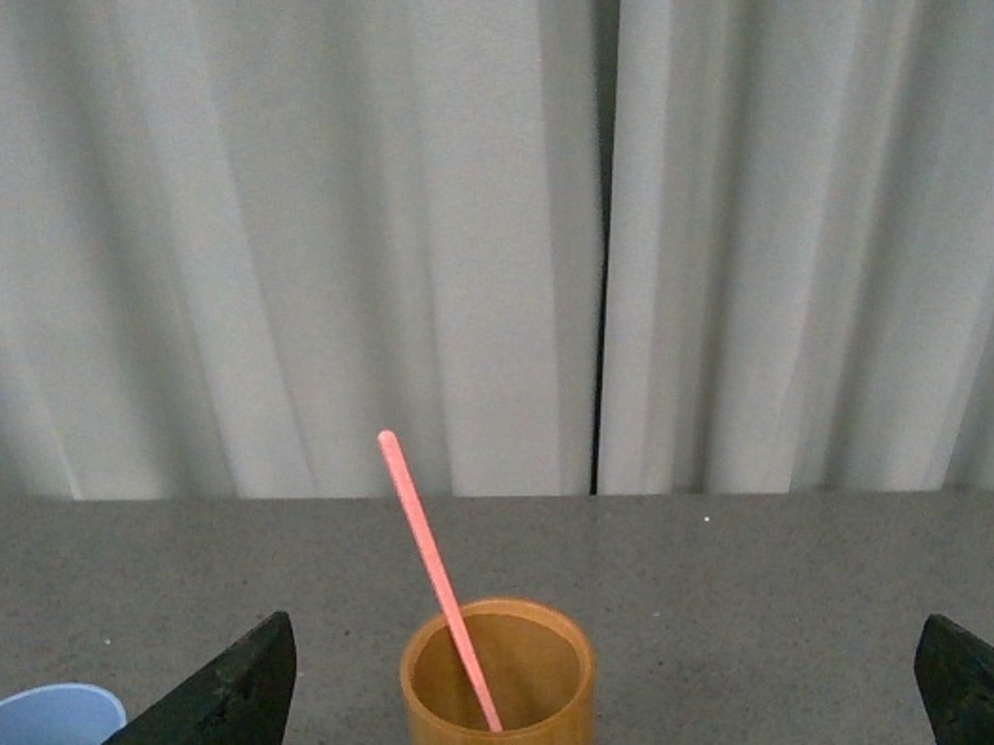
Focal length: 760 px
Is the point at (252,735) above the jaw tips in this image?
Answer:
no
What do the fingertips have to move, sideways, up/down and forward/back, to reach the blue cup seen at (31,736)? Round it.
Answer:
0.23 m to the left, 0.20 m down and 0.15 m forward
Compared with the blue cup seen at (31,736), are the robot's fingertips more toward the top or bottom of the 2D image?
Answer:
top
